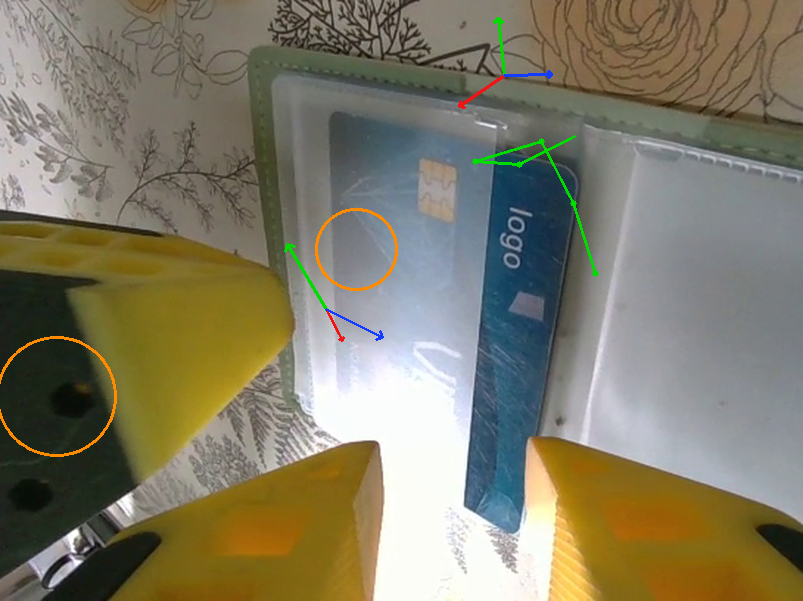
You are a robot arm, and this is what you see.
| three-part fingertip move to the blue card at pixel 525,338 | right: 14 millimetres, then up: 7 millimetres, then forward: 27 millimetres |
